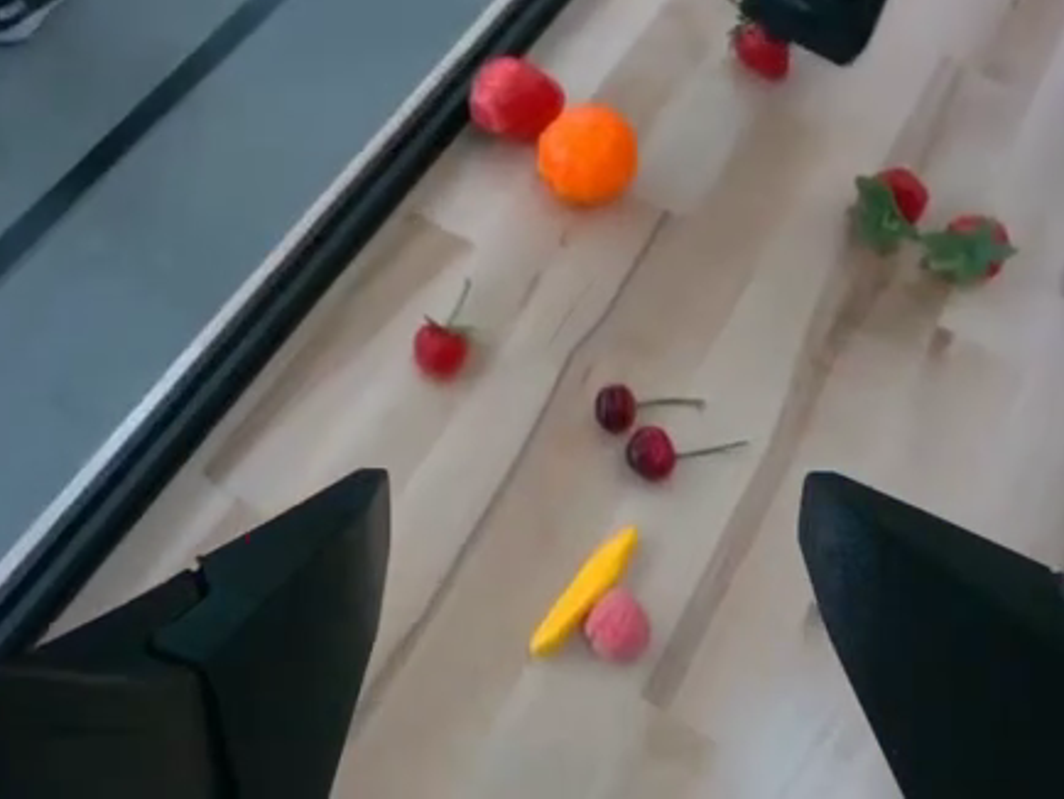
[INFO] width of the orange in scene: 5.1 centimetres
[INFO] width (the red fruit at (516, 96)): 4.4 centimetres
